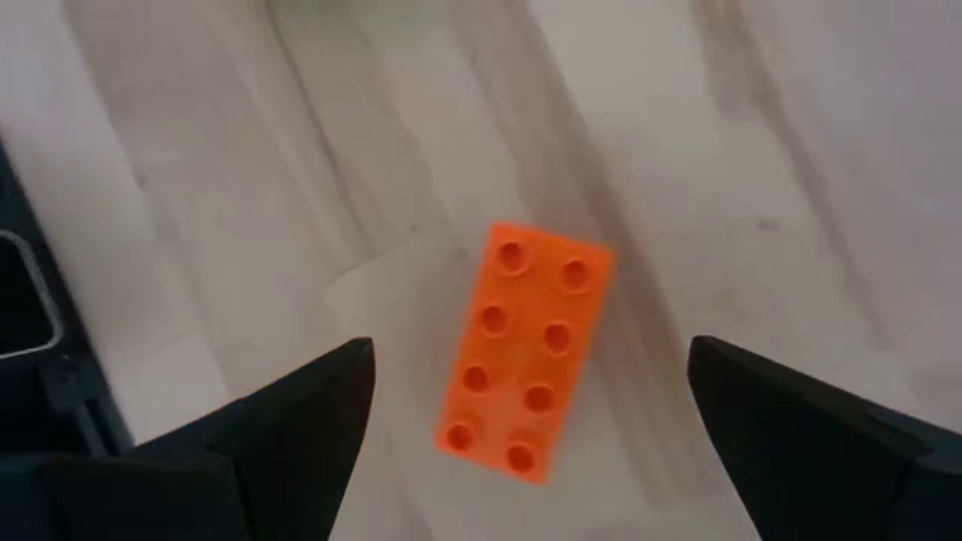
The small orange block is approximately 1.2 in in width.
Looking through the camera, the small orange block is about 4.7 in away.
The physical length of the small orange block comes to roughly 2.4 in.
